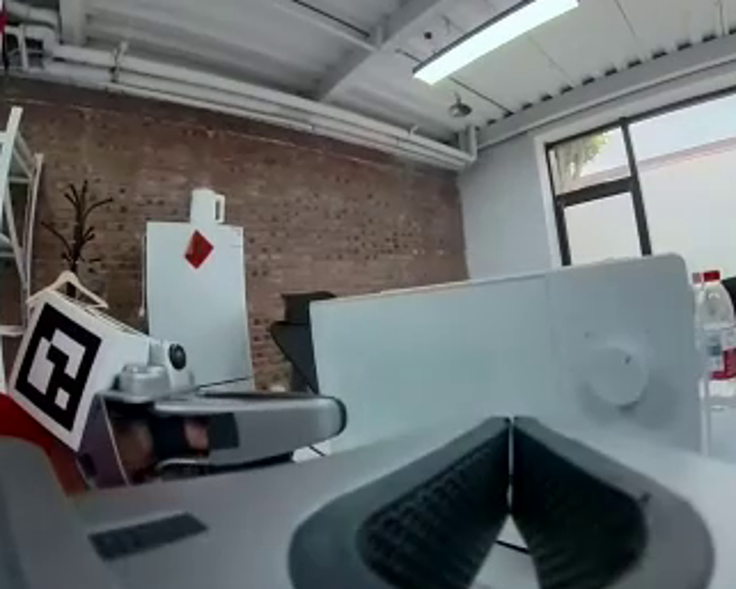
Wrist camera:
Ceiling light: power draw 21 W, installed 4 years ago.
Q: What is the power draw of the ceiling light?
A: The ceiling light draws 21 W.
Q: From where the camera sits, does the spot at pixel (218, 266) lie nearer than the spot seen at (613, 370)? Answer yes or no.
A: no
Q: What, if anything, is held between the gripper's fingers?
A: The gripper isn't holding anything.
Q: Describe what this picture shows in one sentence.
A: A gripper with dark fingers points into a room with a brick wall, a pale partition, a black-and-white square marker, a coat stand and a window on the right.
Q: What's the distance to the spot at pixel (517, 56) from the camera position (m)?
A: roughly 2.17 metres
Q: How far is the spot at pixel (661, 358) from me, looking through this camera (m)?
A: roughly 0.15 metres
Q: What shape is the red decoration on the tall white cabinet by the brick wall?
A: It is a diamond, like a square standing on one corner.
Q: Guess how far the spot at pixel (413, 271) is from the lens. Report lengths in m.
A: roughly 3.51 metres
